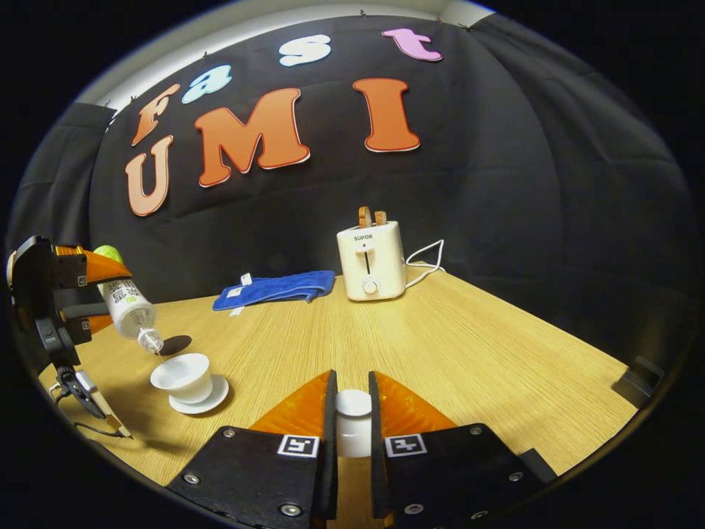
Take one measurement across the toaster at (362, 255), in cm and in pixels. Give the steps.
Physical size ≈ 13.6 cm
Opposite edges: (340, 259), (402, 249)
Size in the image = sqrt((402 - 340)^2 + (259 - 249)^2) = 63 px
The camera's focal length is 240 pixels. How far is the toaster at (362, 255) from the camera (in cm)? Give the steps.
Depth = focal length * physical size / size in the image = 240 * 13.6 / 63 = 51.8 cm
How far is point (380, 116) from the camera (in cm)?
60.4
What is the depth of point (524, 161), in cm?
53.3
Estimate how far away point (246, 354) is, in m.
0.354
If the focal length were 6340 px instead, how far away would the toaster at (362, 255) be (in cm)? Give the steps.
Depth = focal length * physical size / size in the image = 6340 * 13.6 / 63 = 1368.6 cm
